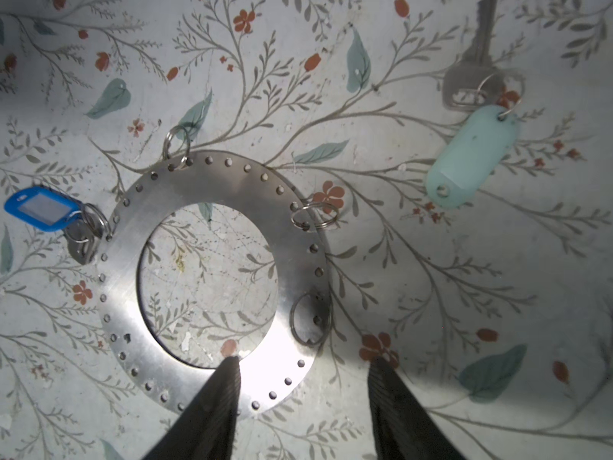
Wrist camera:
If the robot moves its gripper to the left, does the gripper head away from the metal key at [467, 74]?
yes
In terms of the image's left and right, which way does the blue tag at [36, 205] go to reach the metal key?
right
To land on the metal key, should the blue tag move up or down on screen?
up
